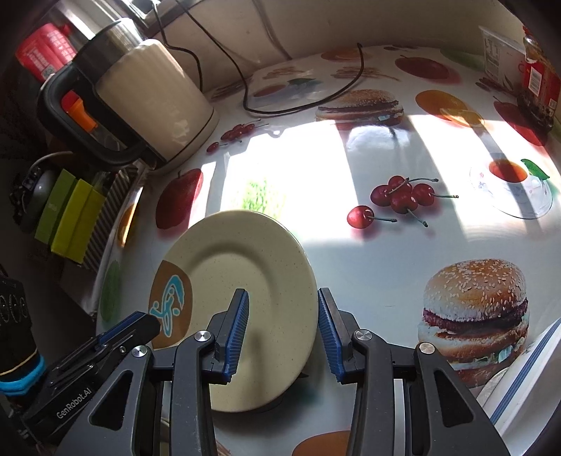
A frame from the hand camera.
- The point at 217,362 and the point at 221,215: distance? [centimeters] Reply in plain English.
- That's roughly 12 centimetres.
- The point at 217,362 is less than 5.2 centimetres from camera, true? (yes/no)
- No.
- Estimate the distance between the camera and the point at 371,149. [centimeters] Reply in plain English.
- Roughly 16 centimetres.
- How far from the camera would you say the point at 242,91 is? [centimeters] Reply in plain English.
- 30 centimetres, roughly.
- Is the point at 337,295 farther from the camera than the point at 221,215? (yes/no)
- No.
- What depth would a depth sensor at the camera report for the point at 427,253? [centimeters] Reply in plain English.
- I'd estimate 11 centimetres.
